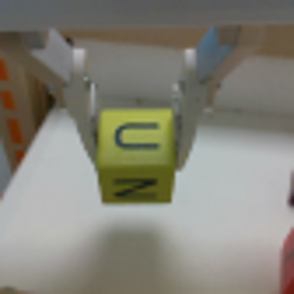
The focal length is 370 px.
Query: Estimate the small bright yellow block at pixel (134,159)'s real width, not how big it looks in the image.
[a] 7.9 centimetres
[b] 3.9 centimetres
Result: [b]
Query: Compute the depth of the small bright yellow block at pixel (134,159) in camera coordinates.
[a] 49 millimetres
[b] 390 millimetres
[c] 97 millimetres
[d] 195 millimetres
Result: [d]
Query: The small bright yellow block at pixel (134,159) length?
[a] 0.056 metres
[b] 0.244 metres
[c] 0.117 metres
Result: [a]
